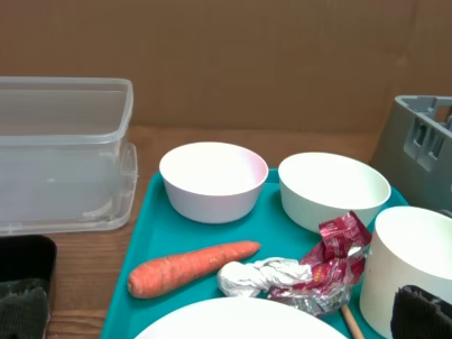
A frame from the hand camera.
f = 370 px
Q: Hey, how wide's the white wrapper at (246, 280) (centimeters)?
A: about 2.4 cm
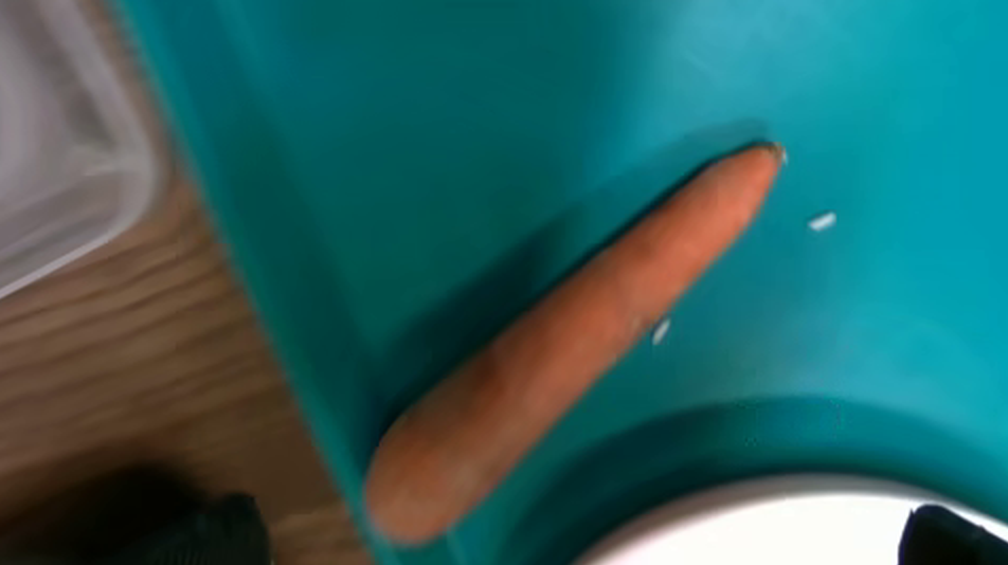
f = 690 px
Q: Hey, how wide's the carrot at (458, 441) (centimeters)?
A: about 2.1 cm
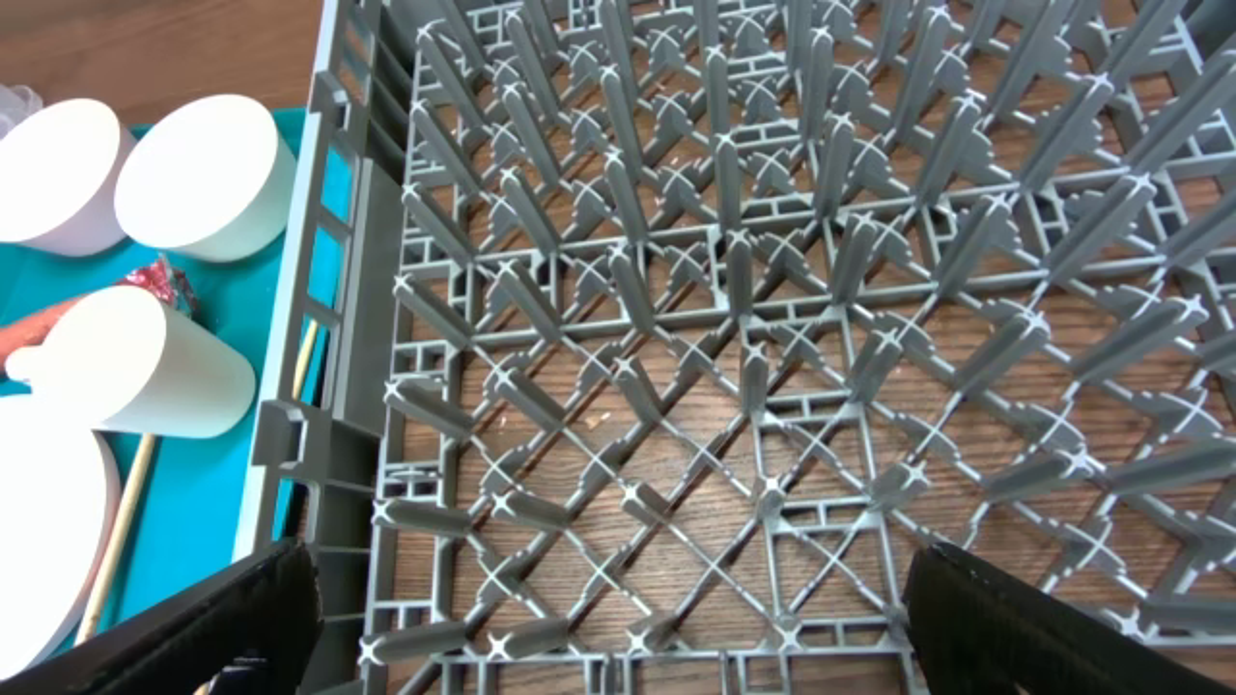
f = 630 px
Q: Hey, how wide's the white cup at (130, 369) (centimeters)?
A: about 6.7 cm
